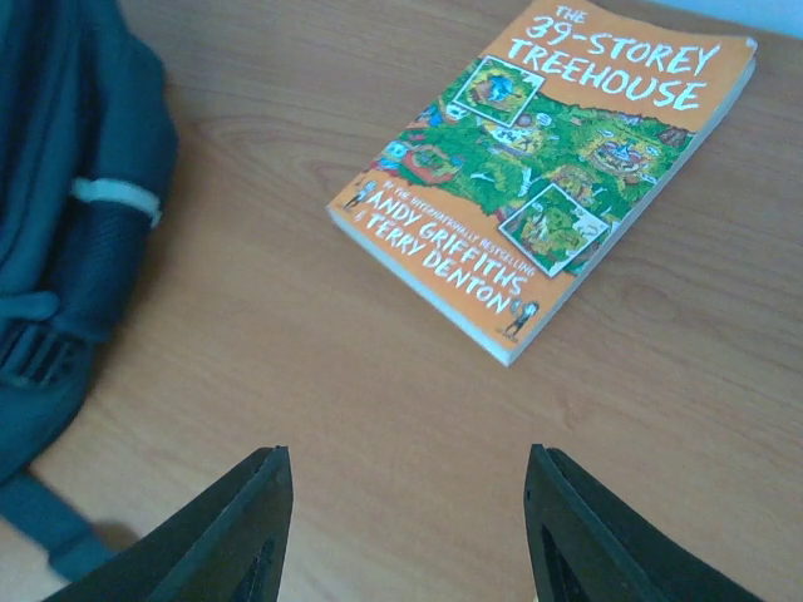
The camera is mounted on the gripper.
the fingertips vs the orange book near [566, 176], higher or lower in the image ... lower
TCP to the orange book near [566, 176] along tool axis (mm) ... 186
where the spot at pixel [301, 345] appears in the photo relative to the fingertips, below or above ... above
